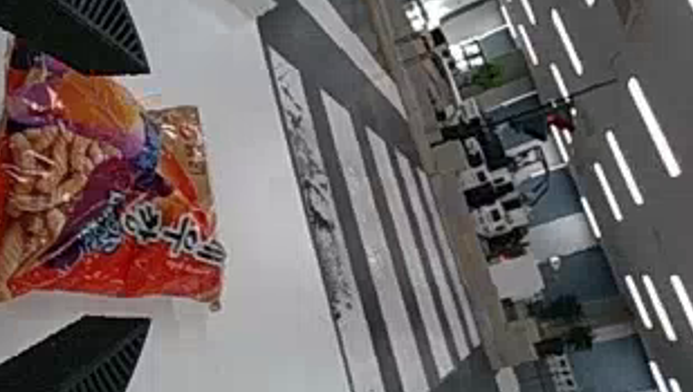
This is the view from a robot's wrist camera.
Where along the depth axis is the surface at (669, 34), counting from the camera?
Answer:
449 centimetres
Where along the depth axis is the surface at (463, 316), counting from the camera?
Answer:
548 centimetres
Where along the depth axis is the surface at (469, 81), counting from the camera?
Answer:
1384 centimetres
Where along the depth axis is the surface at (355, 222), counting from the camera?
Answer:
325 centimetres
